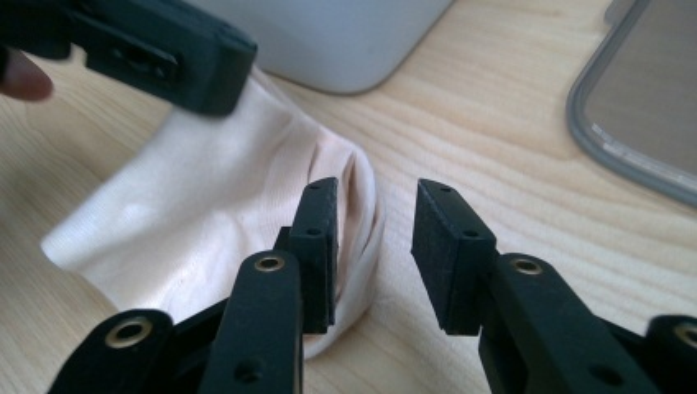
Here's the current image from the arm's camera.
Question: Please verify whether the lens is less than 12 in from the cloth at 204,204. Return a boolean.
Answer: true

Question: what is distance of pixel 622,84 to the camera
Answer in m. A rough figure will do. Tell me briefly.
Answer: Seen from the camera, pixel 622,84 lies at a depth of 0.17 m.

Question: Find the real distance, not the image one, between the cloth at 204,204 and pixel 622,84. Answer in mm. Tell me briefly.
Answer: A straight line from the cloth at 204,204 to pixel 622,84 would be 197 mm long.

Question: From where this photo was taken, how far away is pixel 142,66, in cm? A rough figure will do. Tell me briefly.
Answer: The camera is separated from pixel 142,66 by 9 cm.

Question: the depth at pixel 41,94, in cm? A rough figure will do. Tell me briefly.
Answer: From where the picture was taken, pixel 41,94 is about 12 cm away.

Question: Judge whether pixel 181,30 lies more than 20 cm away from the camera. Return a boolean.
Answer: false

